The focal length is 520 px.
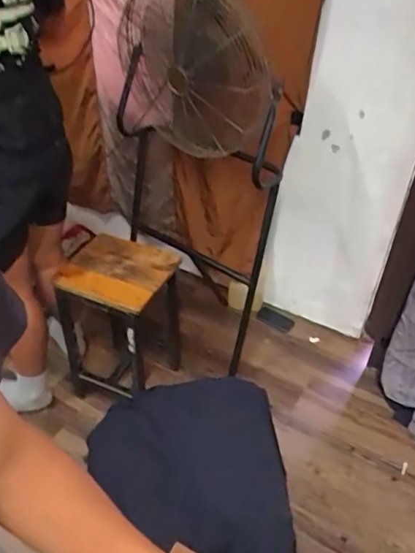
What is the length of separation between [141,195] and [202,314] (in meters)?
0.551

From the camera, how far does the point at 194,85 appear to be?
4.427ft

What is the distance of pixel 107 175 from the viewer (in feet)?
6.938

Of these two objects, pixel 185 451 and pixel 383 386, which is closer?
pixel 185 451

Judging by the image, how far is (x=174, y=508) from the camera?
0.985m

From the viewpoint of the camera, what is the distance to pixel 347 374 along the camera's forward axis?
6.325 feet

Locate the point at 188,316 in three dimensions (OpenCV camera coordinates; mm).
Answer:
(-79, 169, 2182)

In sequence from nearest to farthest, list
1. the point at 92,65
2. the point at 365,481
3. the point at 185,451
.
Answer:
the point at 185,451 < the point at 365,481 < the point at 92,65

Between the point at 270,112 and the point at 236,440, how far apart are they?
0.776 m

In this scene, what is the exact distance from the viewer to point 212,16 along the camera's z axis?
1.228 meters

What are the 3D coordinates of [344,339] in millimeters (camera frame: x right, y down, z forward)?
(545, 250, 2070)

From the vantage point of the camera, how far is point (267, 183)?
152.5cm

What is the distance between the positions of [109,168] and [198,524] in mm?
1475

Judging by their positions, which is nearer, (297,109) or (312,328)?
(297,109)

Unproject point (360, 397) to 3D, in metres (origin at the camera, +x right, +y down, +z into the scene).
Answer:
(0.544, 0.429, 1.852)

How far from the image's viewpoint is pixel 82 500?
18.46 inches

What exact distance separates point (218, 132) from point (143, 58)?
14.00 inches

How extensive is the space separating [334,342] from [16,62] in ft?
4.885

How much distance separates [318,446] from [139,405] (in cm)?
81.5

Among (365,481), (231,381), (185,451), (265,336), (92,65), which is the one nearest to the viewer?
(185,451)

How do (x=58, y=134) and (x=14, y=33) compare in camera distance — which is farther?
(x=58, y=134)

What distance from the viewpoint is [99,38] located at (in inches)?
66.68

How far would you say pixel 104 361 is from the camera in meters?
1.948
